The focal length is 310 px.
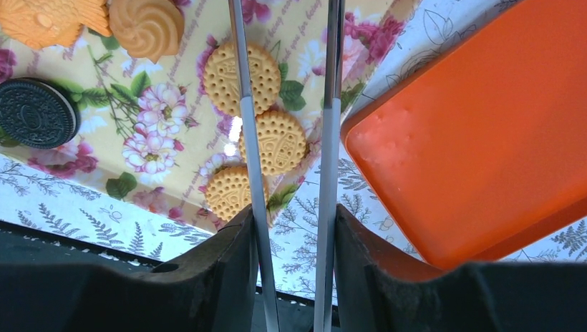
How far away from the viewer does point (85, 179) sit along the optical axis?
0.737 ft

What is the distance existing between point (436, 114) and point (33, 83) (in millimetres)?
271

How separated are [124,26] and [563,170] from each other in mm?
352

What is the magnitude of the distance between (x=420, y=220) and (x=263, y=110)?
175 millimetres

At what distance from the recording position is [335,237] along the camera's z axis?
0.410 feet

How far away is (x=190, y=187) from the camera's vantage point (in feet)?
0.80

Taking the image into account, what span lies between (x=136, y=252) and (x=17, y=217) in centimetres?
9.4

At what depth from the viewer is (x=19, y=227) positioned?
255mm

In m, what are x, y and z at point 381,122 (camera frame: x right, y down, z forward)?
(0.066, -0.032, 0.231)

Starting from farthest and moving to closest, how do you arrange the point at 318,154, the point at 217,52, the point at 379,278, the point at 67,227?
the point at 67,227
the point at 318,154
the point at 217,52
the point at 379,278

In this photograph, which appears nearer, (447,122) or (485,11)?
(485,11)

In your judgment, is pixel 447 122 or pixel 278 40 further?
pixel 447 122

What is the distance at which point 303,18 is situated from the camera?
0.19 meters

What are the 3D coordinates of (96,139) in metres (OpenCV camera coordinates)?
(-0.141, -0.019, 0.222)

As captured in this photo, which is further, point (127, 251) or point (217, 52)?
point (127, 251)

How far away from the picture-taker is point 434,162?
25.1cm

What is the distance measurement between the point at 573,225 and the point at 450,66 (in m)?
0.22

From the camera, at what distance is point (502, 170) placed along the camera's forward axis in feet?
0.85

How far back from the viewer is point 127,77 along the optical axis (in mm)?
203

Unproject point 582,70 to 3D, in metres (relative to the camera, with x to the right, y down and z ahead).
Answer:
(0.212, -0.070, 0.223)

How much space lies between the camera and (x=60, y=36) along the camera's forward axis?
17.9cm

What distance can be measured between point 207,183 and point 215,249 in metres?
0.15

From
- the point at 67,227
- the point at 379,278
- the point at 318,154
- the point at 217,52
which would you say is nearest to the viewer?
the point at 379,278
